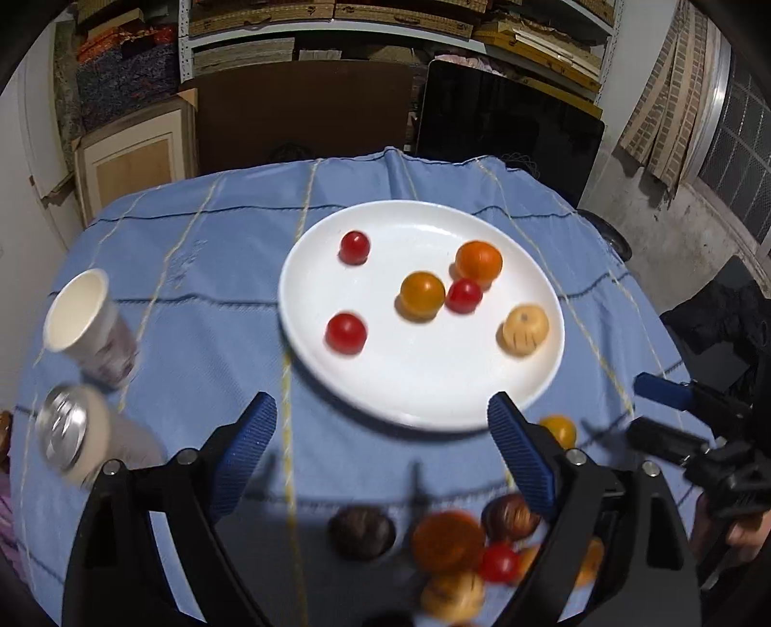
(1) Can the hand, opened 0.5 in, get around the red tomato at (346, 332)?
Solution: no
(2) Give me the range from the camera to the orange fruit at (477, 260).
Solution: About 10.4 in.
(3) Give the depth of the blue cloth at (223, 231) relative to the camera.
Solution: The blue cloth at (223, 231) sits about 12.3 in away.
